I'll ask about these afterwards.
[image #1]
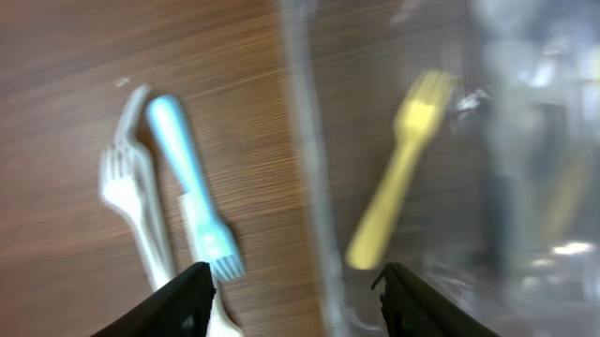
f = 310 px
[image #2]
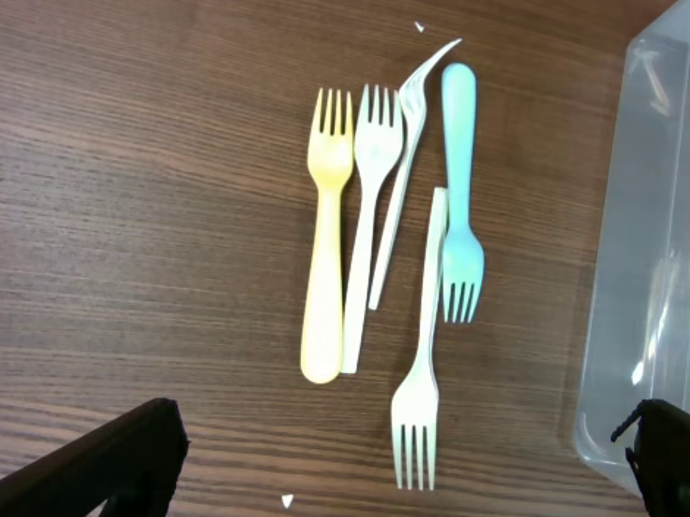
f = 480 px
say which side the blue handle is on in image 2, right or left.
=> Right.
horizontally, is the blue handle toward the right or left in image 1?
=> Left.
